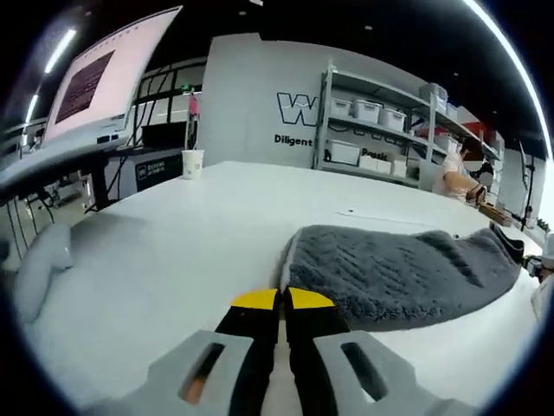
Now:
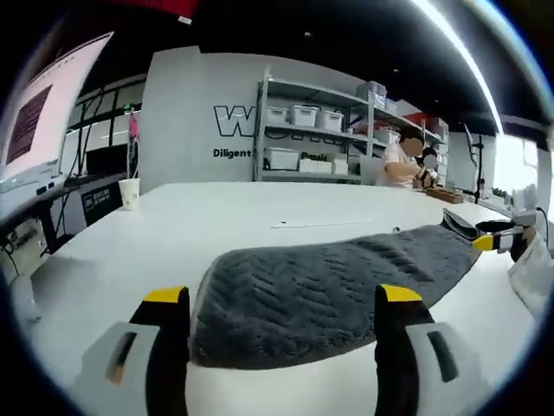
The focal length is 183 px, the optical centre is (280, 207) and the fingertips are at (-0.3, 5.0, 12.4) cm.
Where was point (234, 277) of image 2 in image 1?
[321, 245]
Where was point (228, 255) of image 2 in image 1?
[312, 227]
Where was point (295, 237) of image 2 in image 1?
[364, 224]
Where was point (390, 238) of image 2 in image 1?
[450, 241]
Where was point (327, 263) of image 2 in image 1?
[399, 249]
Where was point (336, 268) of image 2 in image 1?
[406, 255]
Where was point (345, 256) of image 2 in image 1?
[414, 248]
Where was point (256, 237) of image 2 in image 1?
[327, 219]
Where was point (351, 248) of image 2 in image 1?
[417, 242]
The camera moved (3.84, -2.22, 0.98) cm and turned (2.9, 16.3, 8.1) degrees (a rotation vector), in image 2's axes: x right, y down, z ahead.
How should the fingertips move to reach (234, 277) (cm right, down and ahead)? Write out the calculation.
In image 1: (321, 245)
Lens distortion: too large to triangulate
Depth by eye ≈ 18.0 cm
Right of the camera ≈ -4.9 cm
Down from the camera ≈ 7.4 cm
Offset = (right, down, depth) - fingertips = (-4.9, 7.4, 18.0) - (-0.3, 5.0, 12.4) = (-4.6, 2.4, 5.6) cm
Between the fingers? no
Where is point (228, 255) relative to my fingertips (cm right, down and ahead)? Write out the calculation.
In image 1: (312, 227)
Lens distortion: too large to triangulate
Depth by eye ≈ 22.3 cm
Right of the camera ≈ -6.6 cm
Down from the camera ≈ 6.1 cm
Offset = (right, down, depth) - fingertips = (-6.6, 6.1, 22.3) - (-0.3, 5.0, 12.4) = (-6.3, 1.1, 9.9) cm
Between the fingers? no
